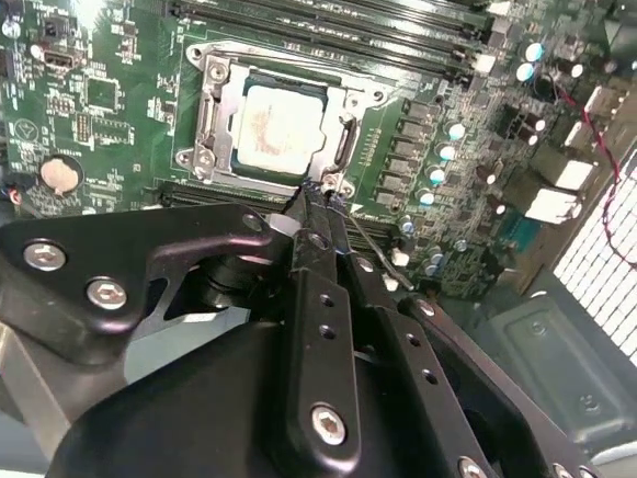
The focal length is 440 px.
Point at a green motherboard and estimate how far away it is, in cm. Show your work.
Location: (401, 91)
Edges: (8, 136), (590, 136)
Size in pixels = 590 − 8 = 582 px
Real size ≈ 30.6 cm
Depth = focal length × real size / size in pixels = 440 × 30.6 / 582 = 23.1 cm
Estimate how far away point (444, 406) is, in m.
0.076
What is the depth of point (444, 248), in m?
0.275
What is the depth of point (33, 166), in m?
0.242
